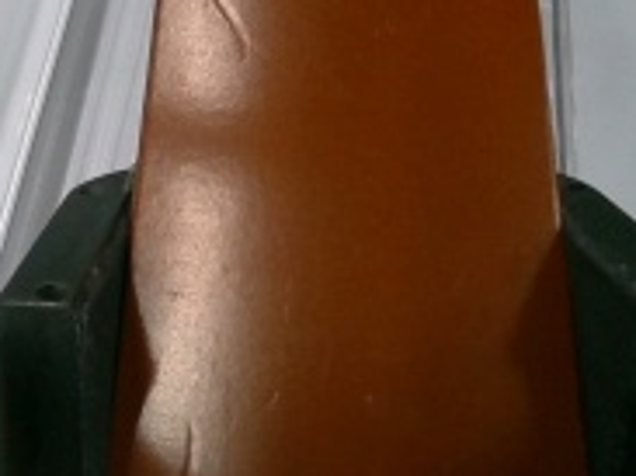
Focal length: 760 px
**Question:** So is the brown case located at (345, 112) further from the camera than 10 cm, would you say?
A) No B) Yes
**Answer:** A) No

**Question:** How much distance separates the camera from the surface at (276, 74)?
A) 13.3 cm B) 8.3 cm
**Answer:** B) 8.3 cm

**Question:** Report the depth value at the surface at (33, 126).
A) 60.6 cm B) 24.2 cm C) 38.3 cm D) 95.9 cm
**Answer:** B) 24.2 cm

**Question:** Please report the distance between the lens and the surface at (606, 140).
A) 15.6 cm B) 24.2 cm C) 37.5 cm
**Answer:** B) 24.2 cm

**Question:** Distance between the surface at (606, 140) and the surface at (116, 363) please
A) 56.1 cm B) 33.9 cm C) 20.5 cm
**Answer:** C) 20.5 cm

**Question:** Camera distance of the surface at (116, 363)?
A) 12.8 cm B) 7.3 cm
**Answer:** B) 7.3 cm

